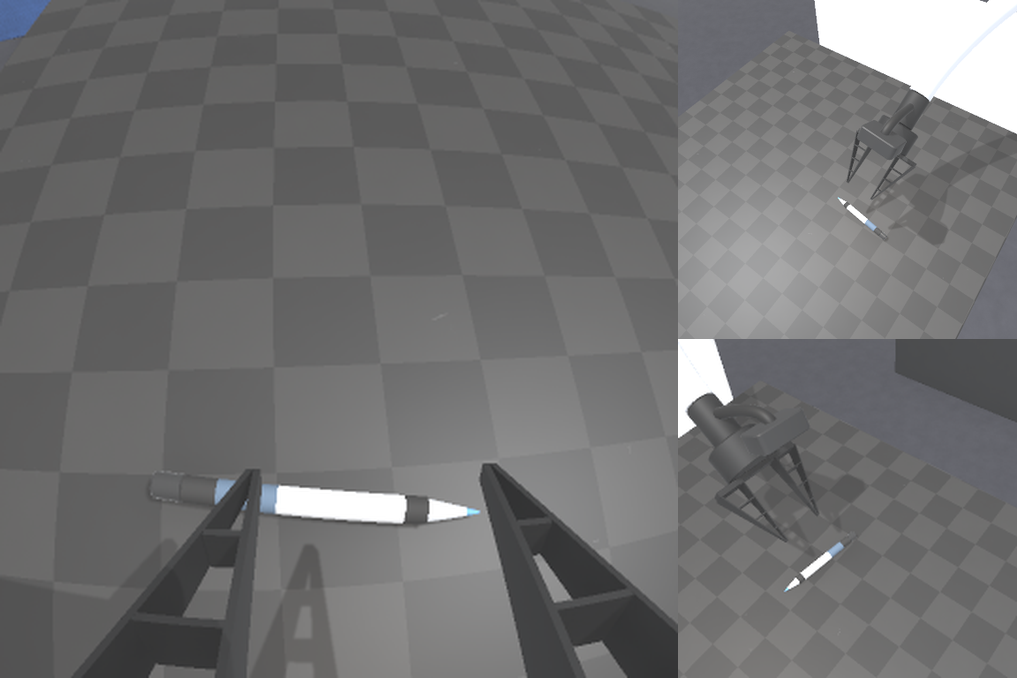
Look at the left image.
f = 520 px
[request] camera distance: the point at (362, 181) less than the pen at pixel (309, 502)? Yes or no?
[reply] no
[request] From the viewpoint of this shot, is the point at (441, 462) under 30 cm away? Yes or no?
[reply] yes
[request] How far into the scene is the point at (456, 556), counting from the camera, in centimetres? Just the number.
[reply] 18.6
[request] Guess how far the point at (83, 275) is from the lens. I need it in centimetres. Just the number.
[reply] 23.4
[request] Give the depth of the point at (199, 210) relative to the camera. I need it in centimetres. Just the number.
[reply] 25.7
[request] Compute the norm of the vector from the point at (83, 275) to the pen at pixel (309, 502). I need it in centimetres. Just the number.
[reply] 15.4
